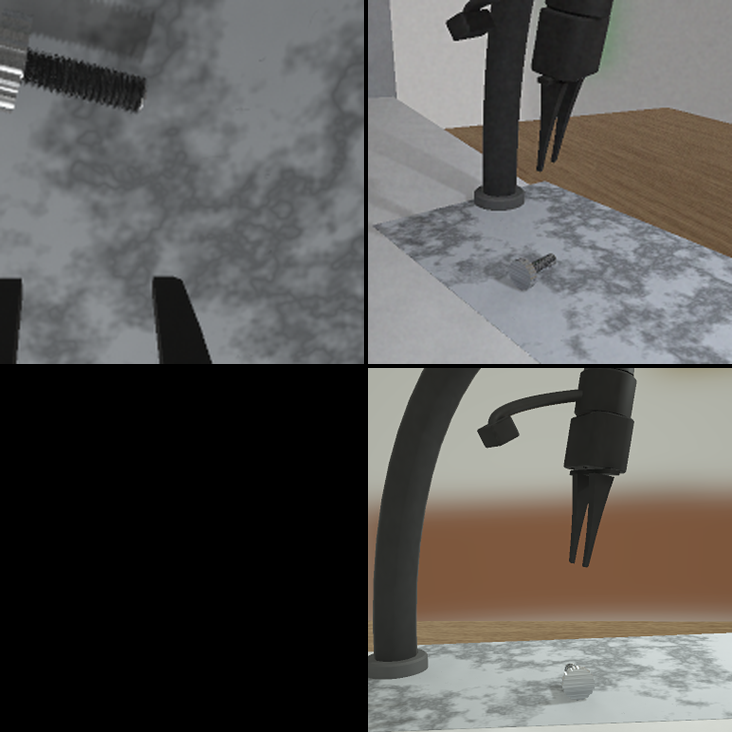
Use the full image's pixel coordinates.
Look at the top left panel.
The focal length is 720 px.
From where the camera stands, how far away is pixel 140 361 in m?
0.367

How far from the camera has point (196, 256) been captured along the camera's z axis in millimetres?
347

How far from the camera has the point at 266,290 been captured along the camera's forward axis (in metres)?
0.362

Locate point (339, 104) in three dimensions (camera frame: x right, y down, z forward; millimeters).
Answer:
(68, -34, 327)

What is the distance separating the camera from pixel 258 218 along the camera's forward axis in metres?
0.344

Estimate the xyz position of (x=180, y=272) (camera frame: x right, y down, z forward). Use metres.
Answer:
(-0.001, 0.044, 0.349)

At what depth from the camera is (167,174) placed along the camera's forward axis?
326 millimetres

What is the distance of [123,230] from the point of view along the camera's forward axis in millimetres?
334

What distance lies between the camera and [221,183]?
333mm

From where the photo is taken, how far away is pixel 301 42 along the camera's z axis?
31.2 centimetres
